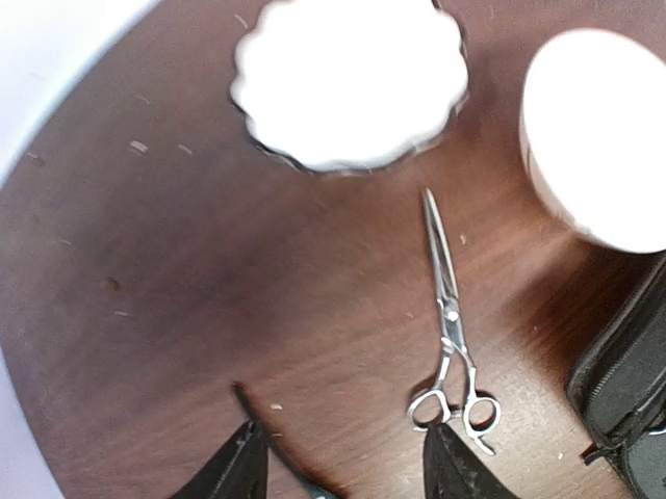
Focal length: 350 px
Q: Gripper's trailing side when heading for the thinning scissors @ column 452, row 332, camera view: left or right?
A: left
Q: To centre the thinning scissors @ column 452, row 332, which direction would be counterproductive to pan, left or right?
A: left
